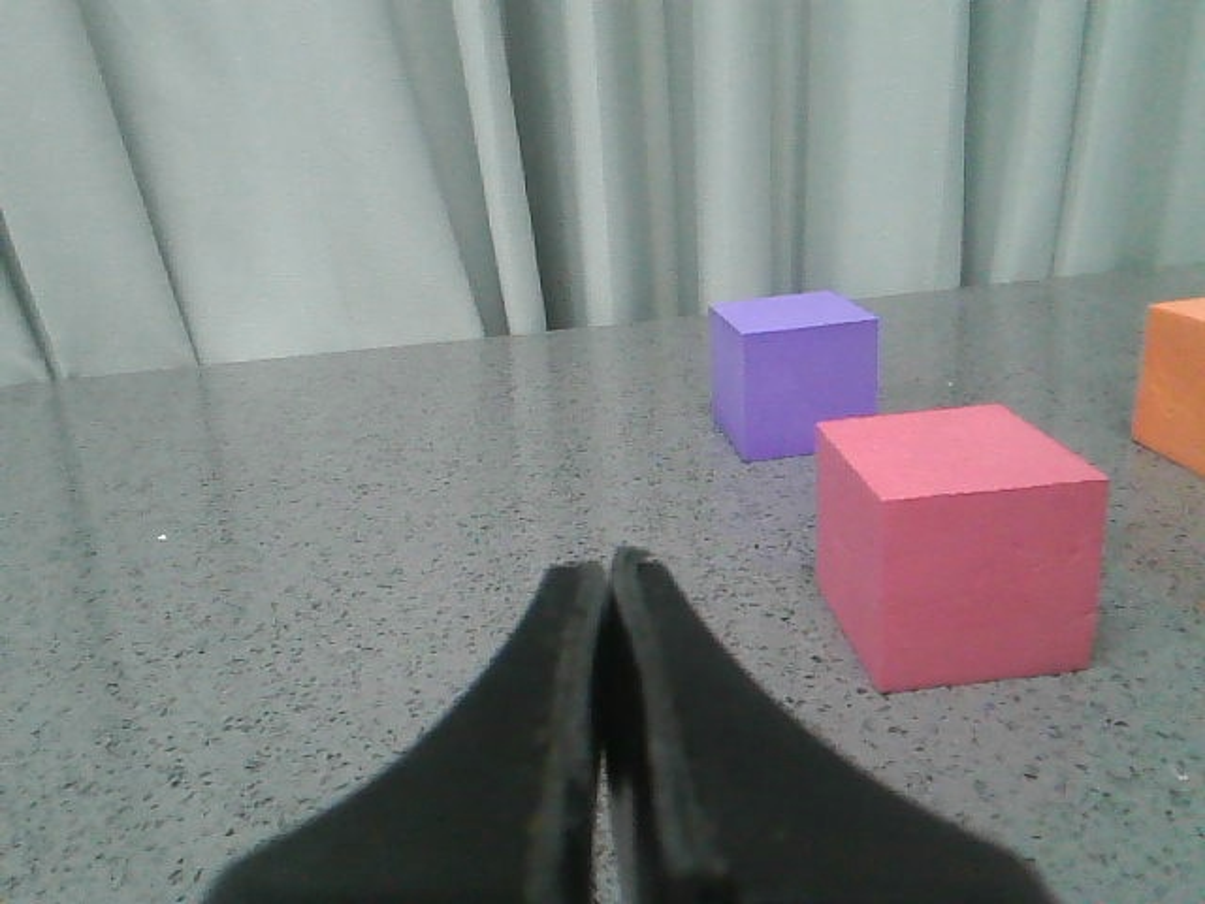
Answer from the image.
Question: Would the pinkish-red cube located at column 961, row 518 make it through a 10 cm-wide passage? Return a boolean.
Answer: True

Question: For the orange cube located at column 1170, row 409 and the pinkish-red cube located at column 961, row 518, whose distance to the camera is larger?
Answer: The orange cube.

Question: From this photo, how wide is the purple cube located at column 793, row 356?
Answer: Approximately 7.7 cm.

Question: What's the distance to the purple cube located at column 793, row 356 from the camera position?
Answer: Approximately 39.6 cm.

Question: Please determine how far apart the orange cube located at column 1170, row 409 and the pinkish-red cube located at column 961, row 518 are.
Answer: Approximately 19.4 cm.

